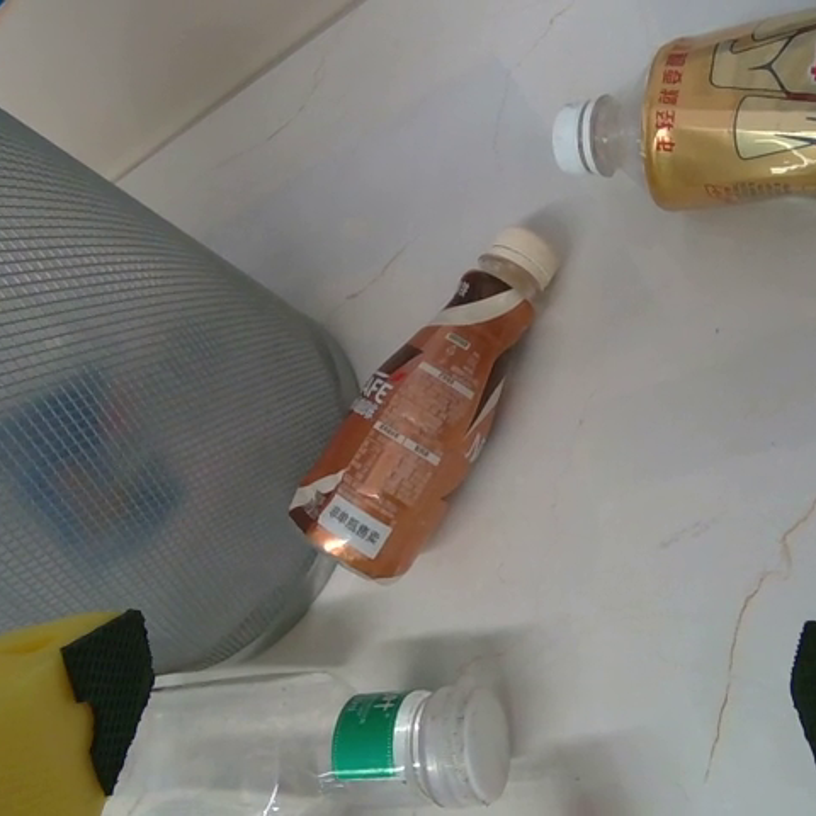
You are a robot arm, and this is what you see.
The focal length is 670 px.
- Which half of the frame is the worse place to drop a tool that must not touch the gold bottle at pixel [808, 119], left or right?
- Right.
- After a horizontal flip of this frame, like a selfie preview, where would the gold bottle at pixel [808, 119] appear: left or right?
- Left.
